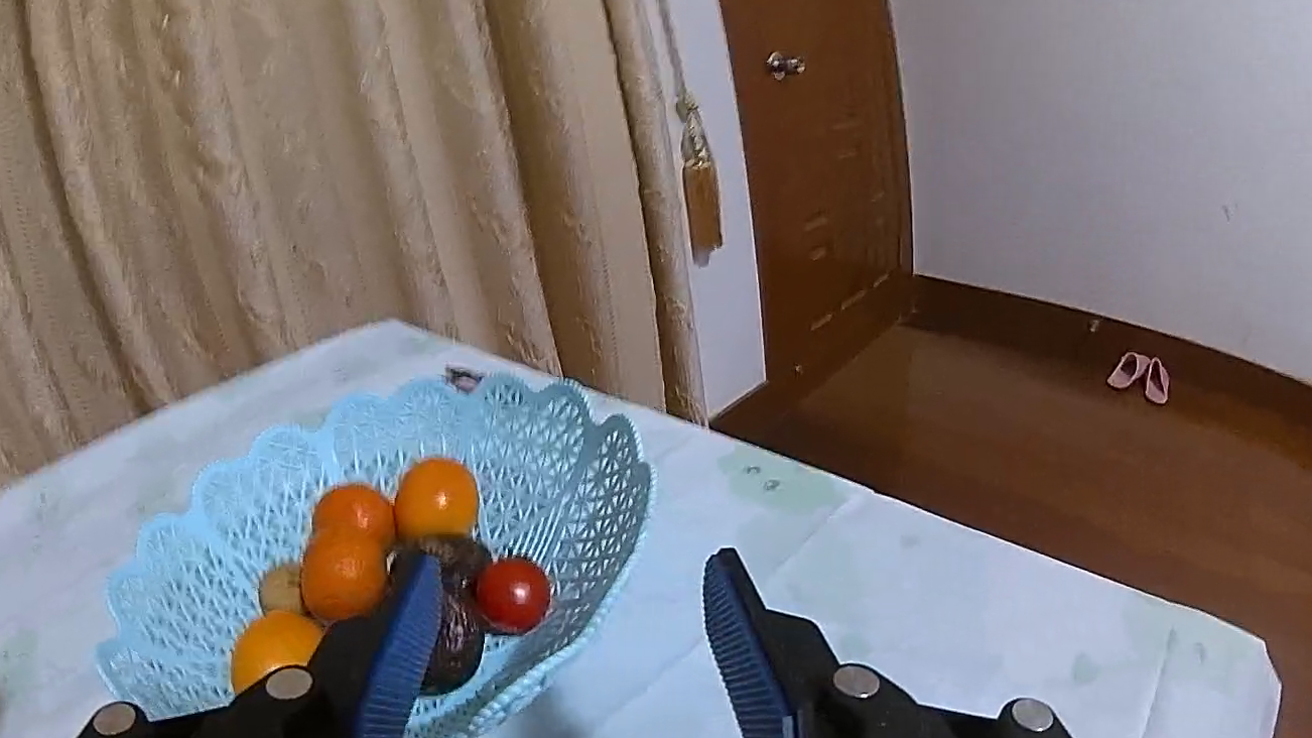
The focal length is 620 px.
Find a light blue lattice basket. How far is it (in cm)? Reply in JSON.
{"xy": [564, 487], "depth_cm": 25.5}
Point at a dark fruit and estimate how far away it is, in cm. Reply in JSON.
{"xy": [458, 651], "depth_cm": 18.9}
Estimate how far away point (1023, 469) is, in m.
1.307
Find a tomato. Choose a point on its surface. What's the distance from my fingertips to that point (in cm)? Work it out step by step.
Where the fingertips would meet: pixel (571, 579), depth ≈ 12.9 cm
Tomato: pixel (514, 592), depth ≈ 20.9 cm
Forward = object depth - fingertip depth = 20.9 - 12.9 = 8.0 cm
Right of the fingertips ≈ -1.9 cm
Down from the fingertips ≈ 2.7 cm
Straight-line distance = sqrt(forward^2 + right^2 + down^2) = sqrt(8.0^2 + (-1.9)^2 + 2.7^2) = 8.7 cm
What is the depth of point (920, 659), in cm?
16.7
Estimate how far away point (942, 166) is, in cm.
183.9
